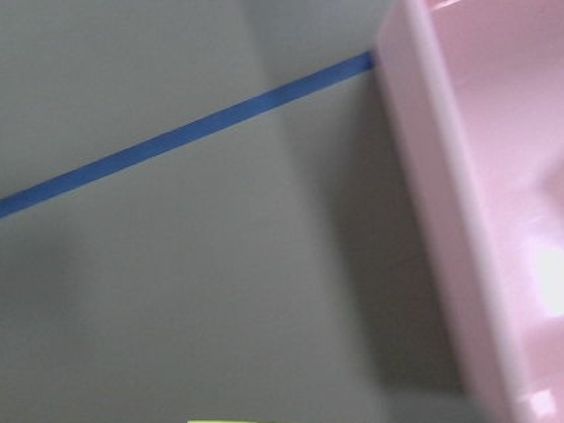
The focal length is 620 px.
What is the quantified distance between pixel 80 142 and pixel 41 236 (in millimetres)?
57

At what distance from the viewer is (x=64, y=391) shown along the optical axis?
34.4cm

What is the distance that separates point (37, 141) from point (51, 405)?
0.149 m

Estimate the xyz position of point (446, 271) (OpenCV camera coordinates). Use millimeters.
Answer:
(91, 33, 343)

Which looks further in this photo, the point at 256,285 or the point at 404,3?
the point at 256,285

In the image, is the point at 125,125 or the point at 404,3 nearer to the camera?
the point at 404,3

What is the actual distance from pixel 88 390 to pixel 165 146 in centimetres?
14.5

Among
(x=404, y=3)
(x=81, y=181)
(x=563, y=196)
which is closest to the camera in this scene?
(x=404, y=3)

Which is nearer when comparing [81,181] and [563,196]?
[81,181]

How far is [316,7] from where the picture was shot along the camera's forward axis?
35.1 centimetres

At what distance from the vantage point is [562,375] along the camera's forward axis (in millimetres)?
367

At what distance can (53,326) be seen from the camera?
343 mm

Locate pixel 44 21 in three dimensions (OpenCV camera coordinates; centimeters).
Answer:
(-13.1, -10.5, 33.9)

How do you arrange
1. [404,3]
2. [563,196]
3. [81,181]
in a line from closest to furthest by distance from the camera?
[404,3] < [81,181] < [563,196]

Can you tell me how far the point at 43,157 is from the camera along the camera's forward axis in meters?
0.341

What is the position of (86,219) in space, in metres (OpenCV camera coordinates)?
(-0.110, 0.004, 0.343)

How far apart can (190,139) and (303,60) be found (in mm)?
78

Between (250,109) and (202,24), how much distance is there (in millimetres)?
54

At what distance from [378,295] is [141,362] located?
14.1 centimetres

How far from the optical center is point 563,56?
0.362 m

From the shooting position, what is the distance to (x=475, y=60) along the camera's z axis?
0.357m

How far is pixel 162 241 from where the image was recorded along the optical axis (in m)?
0.347

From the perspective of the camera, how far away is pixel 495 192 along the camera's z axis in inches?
14.19
